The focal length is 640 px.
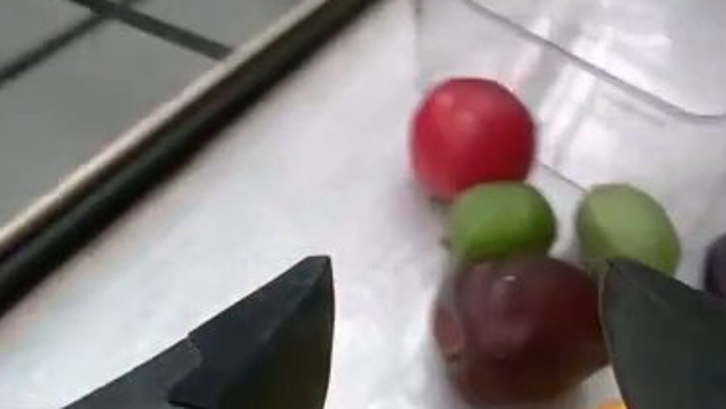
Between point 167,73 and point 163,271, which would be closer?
point 163,271

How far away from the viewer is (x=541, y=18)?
47.8cm

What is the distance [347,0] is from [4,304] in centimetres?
29.6

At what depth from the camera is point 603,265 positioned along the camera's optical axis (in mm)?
304

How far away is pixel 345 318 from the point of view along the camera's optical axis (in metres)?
0.31

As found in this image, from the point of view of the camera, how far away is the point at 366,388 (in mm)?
288

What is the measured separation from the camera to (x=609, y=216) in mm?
310

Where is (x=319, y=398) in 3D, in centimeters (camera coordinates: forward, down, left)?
(9.7, 2.9, 0.6)

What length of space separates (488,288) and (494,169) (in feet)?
0.31

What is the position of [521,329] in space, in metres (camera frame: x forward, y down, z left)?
(0.238, 0.047, -0.060)

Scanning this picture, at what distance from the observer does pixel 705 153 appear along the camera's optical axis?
1.248 feet

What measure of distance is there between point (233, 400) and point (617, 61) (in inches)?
17.47

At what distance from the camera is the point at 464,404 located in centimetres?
28.2

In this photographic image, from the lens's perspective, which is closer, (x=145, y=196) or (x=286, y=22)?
(x=145, y=196)

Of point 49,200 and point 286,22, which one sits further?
point 286,22

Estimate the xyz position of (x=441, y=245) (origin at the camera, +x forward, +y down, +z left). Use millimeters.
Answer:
(337, 22, -42)

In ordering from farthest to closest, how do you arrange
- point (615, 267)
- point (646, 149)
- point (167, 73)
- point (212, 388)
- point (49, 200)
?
point (167, 73)
point (646, 149)
point (49, 200)
point (615, 267)
point (212, 388)

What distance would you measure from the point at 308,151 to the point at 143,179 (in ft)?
0.30

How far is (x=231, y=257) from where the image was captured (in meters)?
0.33

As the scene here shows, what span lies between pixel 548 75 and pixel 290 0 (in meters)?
1.64

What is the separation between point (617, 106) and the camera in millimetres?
411

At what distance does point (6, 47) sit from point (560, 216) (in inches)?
71.63

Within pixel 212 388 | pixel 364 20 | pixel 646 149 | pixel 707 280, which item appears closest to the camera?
pixel 212 388
